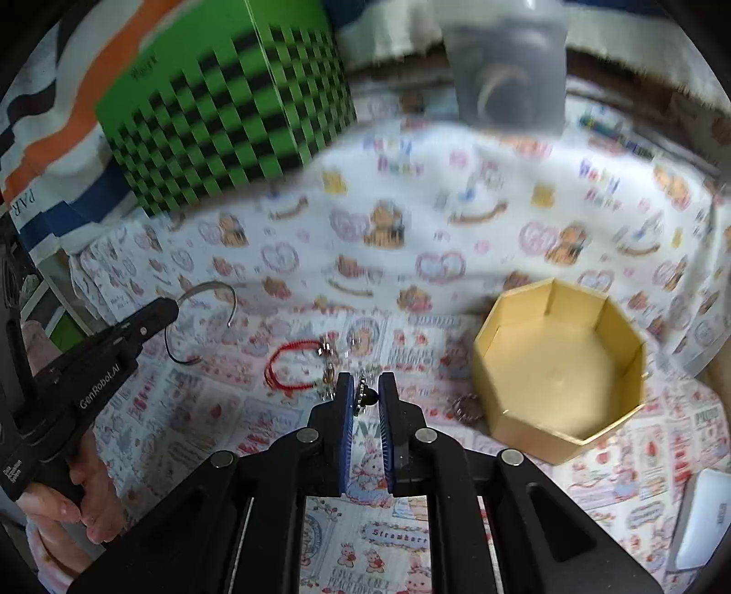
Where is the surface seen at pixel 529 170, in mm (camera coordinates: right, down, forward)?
(94, -79, 127)

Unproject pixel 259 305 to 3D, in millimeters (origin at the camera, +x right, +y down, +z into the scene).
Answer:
(-113, -2, 283)

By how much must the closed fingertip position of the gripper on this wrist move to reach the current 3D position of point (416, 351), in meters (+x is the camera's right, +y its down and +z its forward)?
(0.038, -0.003, 0.081)

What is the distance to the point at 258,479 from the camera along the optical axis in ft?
0.20

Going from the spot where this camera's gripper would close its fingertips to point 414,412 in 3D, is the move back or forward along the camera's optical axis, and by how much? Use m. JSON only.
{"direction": "back", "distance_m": 0.038}

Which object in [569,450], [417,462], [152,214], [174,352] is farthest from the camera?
[174,352]

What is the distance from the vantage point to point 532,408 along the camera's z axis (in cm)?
15.4

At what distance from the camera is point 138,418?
208 mm

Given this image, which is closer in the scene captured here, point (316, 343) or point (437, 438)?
point (437, 438)

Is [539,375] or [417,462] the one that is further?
[539,375]

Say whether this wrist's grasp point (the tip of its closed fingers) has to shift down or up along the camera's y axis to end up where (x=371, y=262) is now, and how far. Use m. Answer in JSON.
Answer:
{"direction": "up", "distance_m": 0.071}

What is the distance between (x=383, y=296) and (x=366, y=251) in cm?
4.8

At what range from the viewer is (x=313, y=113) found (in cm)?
14.4

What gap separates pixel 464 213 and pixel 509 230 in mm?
34

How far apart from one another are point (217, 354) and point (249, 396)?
68 millimetres

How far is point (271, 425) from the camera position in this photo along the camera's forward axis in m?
0.19

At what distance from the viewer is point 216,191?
0.16m

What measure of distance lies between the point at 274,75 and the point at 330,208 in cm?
9.9

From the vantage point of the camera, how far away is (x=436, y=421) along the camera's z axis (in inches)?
6.68

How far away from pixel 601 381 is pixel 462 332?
12.2cm

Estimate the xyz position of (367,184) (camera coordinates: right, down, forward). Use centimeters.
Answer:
(0.1, -7.7, 16.3)

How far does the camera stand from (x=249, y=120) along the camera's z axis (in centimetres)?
12.0

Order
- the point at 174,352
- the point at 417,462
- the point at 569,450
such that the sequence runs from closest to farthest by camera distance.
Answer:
the point at 417,462, the point at 569,450, the point at 174,352

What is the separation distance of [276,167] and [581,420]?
0.820ft

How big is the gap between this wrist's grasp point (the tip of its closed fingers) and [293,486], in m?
0.08

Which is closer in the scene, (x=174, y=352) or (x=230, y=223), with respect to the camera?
(x=230, y=223)

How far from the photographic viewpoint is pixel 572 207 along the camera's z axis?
0.13m
